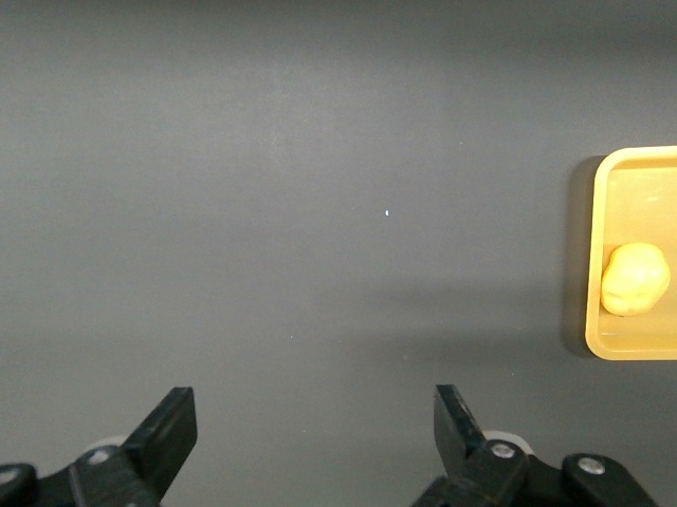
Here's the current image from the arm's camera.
**Question:** Estimate the distance between the camera and the potato at pixel (x=635, y=279). (Unit: inches) A rough figure will do.
**Answer:** 18

**Question:** What's the depth to pixel (x=425, y=233), in inches? A rough figure will do.
**Answer:** 21

**Question:** what is distance of pixel (x=72, y=279) to the camera
(Unit: inches) A rough figure will do.
**Answer:** 23

**Question:** What is the depth value of pixel (x=608, y=419), in inches? A rough figure will do.
**Answer:** 22

**Question:** Is pixel (x=543, y=418) less than 50 in away from where the picture was taken? Reply YES or NO.
**Answer:** YES

